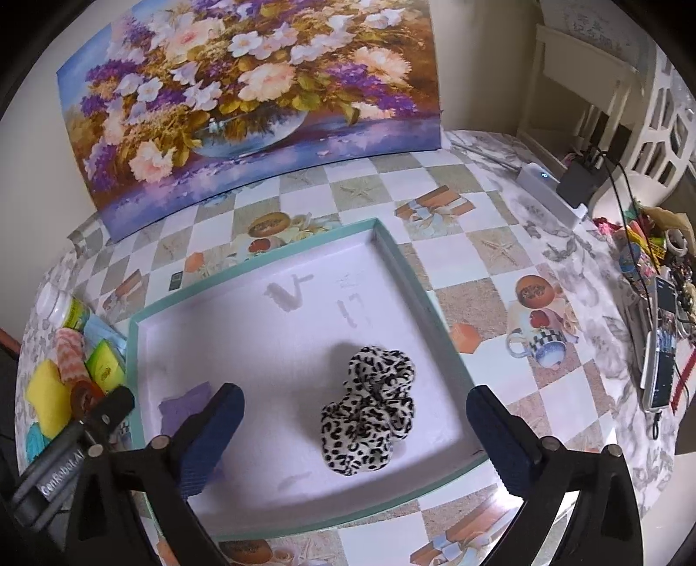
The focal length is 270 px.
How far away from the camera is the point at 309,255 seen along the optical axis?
10.23 inches

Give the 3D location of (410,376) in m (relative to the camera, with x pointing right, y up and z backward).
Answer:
(0.043, -0.051, -0.189)

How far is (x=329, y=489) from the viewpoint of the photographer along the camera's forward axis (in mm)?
169

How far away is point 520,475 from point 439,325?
14.9 cm

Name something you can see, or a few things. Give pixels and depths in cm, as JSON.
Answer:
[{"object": "worktop", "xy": [492, 248], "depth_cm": 26.1}, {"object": "teal-rimmed tray", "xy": [414, 286], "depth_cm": 22.2}, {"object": "leopard scrunchie", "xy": [370, 420], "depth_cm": 16.1}]

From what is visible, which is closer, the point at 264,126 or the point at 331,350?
the point at 331,350

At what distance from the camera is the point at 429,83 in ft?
0.895

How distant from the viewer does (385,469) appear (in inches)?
6.86

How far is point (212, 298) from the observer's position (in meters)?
0.252

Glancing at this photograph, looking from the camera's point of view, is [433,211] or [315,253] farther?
[433,211]

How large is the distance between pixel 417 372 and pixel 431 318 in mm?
45

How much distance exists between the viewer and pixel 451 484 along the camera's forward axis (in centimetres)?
16.4

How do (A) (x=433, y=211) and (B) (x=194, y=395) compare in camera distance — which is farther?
(A) (x=433, y=211)

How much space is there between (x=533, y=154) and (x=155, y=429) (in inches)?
27.80

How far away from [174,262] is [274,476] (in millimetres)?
280

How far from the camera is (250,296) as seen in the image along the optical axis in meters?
0.251

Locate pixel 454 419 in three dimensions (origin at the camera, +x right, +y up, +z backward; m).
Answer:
(0.081, -0.089, -0.187)

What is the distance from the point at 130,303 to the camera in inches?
10.55
